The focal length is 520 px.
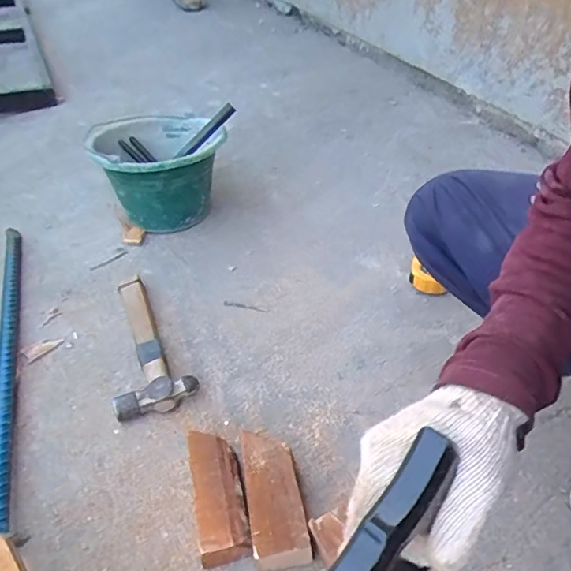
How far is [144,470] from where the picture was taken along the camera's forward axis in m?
0.613

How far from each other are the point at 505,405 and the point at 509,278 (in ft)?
0.318

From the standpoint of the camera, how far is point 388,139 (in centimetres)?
127.4

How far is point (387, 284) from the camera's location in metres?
0.853

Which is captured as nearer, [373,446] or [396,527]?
[396,527]

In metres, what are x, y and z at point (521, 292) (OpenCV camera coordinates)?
(0.161, 0.005, 0.351)

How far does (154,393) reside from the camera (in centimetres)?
66.9

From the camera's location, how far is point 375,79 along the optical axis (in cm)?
163.7

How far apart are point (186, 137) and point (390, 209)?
0.459 meters

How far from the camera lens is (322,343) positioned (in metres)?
0.753

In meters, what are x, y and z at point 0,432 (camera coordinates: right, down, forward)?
(-0.351, 0.181, 0.634)

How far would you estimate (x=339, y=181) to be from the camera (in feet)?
3.797

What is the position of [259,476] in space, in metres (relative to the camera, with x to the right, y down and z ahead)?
(-0.029, 0.207, 0.557)

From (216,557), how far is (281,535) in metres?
0.068

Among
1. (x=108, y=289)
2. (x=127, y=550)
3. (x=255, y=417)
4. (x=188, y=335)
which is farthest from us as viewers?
(x=108, y=289)

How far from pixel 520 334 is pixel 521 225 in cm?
18.7

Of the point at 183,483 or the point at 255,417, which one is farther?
the point at 255,417

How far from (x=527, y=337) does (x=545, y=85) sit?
0.938 meters

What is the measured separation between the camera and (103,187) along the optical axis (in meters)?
1.182

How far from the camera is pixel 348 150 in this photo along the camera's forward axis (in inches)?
49.35

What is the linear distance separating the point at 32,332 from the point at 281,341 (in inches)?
15.53

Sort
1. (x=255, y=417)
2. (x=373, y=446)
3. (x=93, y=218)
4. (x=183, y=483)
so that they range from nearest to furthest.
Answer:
(x=373, y=446)
(x=183, y=483)
(x=255, y=417)
(x=93, y=218)
